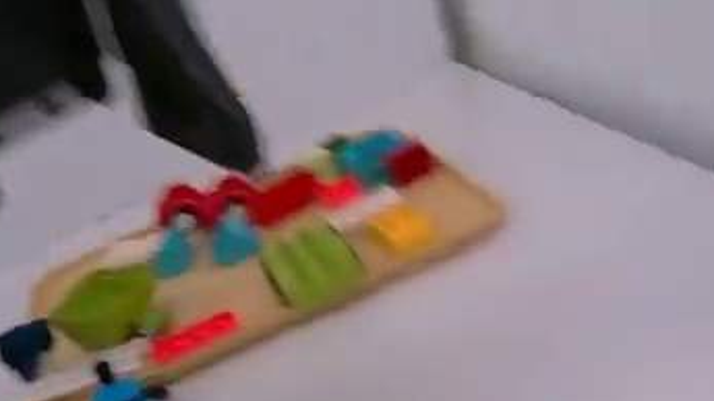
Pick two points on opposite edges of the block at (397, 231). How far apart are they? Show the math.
Physical size ≈ 3.9 cm
Edges: (381, 240), (427, 217)
Size in the image = √((427 − 381)² + (240 − 217)²) = 51 px
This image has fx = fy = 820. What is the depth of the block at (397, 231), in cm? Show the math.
Depth = focal length × physical size ÷ size in the image = 820 × 3.9 ÷ 51 = 62.7 cm
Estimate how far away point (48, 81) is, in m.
0.231
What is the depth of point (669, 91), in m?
0.602
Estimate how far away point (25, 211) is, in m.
0.845
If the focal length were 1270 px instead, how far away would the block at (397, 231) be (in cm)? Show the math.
Depth = focal length × physical size ÷ size in the image = 1270 × 3.9 ÷ 51 = 97.1 cm
